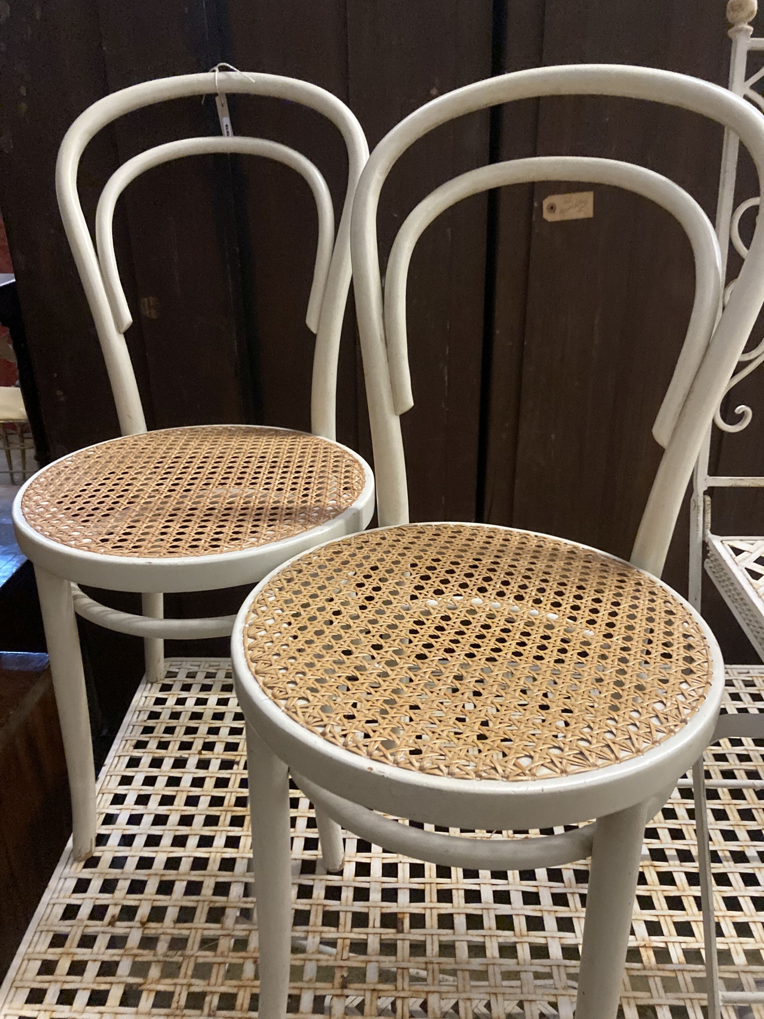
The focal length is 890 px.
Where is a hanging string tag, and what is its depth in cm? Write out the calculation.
Position in the image: (224, 98)
Edges: (223, 136), (228, 63)
Span in the image = √((228 − 223)² + (136 − 63)²) = 73 px
Real span ≈ 9.4 cm
Distance = focal length × real span / span in the image = 890 × 9.4 / 73 = 114.6 cm
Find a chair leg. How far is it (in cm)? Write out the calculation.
Position in the image: (69, 705)
Edges: (51, 575), (90, 854)
Span in the image = √((90 − 51)² + (854 − 575)²) = 282 px
Real span ≈ 32.3 cm
Distance = focal length × real span / span in the image = 890 × 32.3 / 282 = 101.9 cm
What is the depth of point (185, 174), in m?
1.19
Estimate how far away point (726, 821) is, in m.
1.14
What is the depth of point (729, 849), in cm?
109.9
